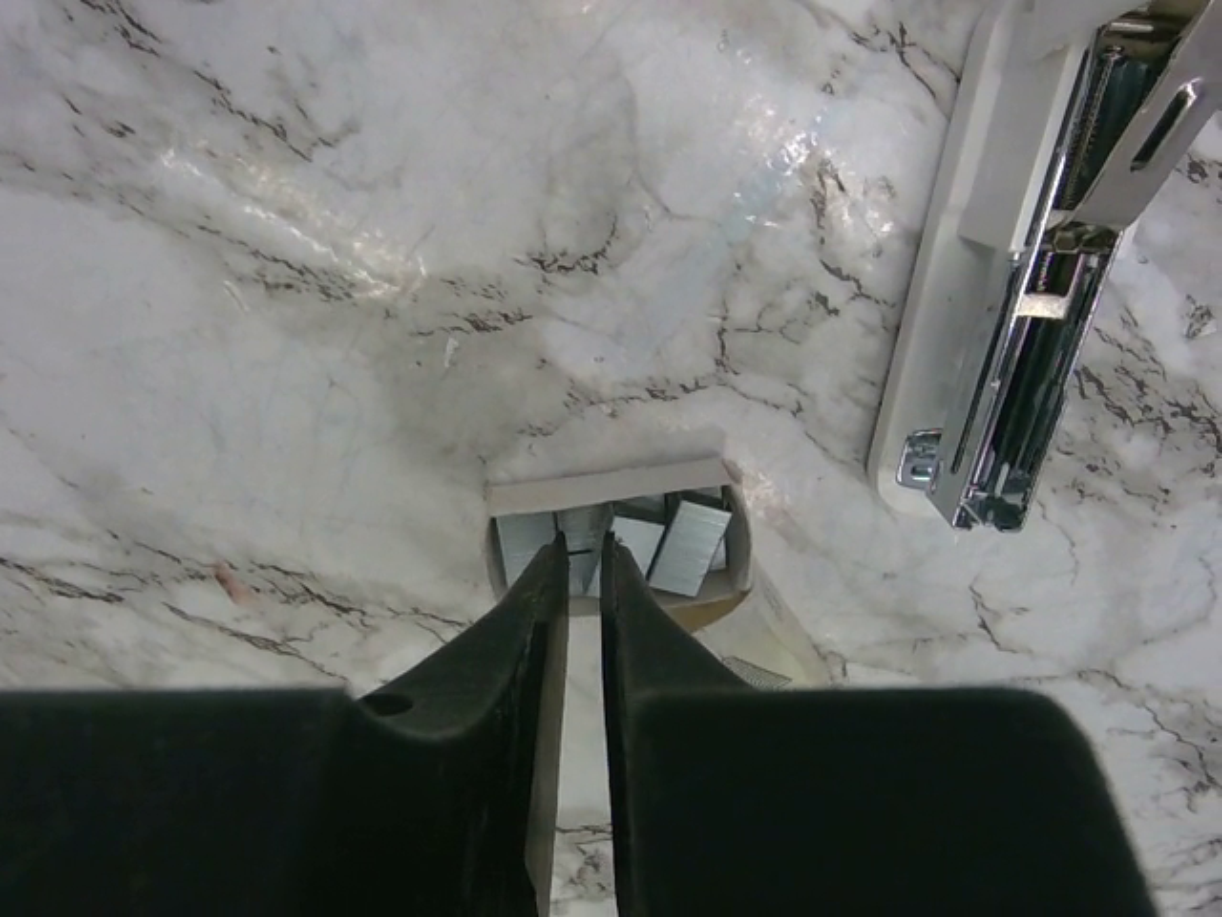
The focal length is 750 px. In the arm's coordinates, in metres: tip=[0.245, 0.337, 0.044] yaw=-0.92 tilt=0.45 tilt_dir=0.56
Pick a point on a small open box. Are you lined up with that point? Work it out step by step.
Small open box: pixel (608, 480)
Where the gripper would land: (584, 511)
Error right in the image: about 0.006 m
Error up in the image: about 0.006 m
Image right, in the arm's axes = (cos(yaw), sin(yaw)) = (cos(-0.92), sin(-0.92)) = (0.606, -0.796)
Image up, in the arm's axes = (-sin(yaw), cos(yaw)) = (0.796, 0.606)
Move = error right * image right + error up * image up = 0.006 * (0.606, -0.796) + 0.006 * (0.796, 0.606) = (0.008, -0.001) m
Target = tip + move = (0.245, 0.337) + (0.008, -0.001) = (0.253, 0.336) m
Distance to move = sqrt(0.008^2 + (-0.001)^2) = 0.008 m
Lined up (within 0.02 m)? 0.008 < 0.02, so yes
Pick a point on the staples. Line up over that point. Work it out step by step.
Staples: pixel (692, 541)
Where the gripper would land: (584, 511)
Error right in the image: about 0.024 m
Error up in the image: about -0.008 m
Image right, in the arm's axes = (cos(yaw), sin(yaw)) = (cos(-0.92), sin(-0.92)) = (0.606, -0.796)
Image up, in the arm's axes = (-sin(yaw), cos(yaw)) = (0.796, 0.606)
Move = error right * image right + error up * image up = 0.024 * (0.606, -0.796) + (-0.008) * (0.796, 0.606) = (0.008, -0.024) m
Target = tip + move = (0.245, 0.337) + (0.008, -0.024) = (0.253, 0.313) m
Distance to move = sqrt(0.008^2 + (-0.024)^2) = 0.025 m
Lined up before the move (within 0.02 m)? 0.025 >= 0.02, so no
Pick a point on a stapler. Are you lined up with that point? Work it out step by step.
Stapler: pixel (1012, 268)
Where the gripper would land: (584, 511)
Error right in the image: about 0.076 m
Error up in the image: about 0.057 m
Image right, in the arm's axes = (cos(yaw), sin(yaw)) = (cos(-0.92), sin(-0.92)) = (0.606, -0.796)
Image up, in the arm's axes = (-sin(yaw), cos(yaw)) = (0.796, 0.606)
Move = error right * image right + error up * image up = 0.076 * (0.606, -0.796) + 0.057 * (0.796, 0.606) = (0.091, -0.026) m
Target = tip + move = (0.245, 0.337) + (0.091, -0.026) = (0.336, 0.311) m
Distance to move = sqrt(0.091^2 + (-0.026)^2) = 0.095 m
Lined up (within 0.02 m)? 0.095 >= 0.02, so no
